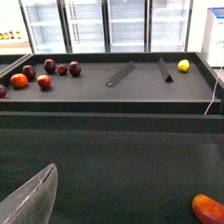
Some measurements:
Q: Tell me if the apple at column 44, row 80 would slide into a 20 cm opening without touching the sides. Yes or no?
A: yes
